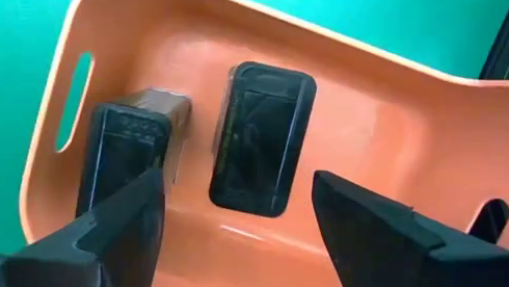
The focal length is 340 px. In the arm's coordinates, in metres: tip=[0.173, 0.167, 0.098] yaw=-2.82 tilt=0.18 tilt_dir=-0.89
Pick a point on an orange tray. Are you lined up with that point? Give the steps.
Orange tray: pixel (425, 133)
Spot straight below the gripper: (239, 161)
Error right in the picture ~ 0.114 m
Error up in the picture ~ -0.003 m
Picture right, in the arm's axes = (cos(yaw), sin(yaw)) = (cos(-2.82), sin(-2.82)) = (-0.949, -0.316)
Picture up, in the arm's axes = (-sin(yaw), cos(yaw)) = (0.316, -0.949)
Move = error right * picture right + error up * picture up = 0.114 * (-0.949, -0.316) + (-0.003) * (0.316, -0.949) = (-0.109, -0.033) m
New position = tip + move = (0.173, 0.167) + (-0.109, -0.033) = (0.064, 0.134) m
Length of the move = sqrt((-0.109)**2 + (-0.033)**2) = 0.114 m
Lined up (within 0.02 m)? 0.114 >= 0.02, so no
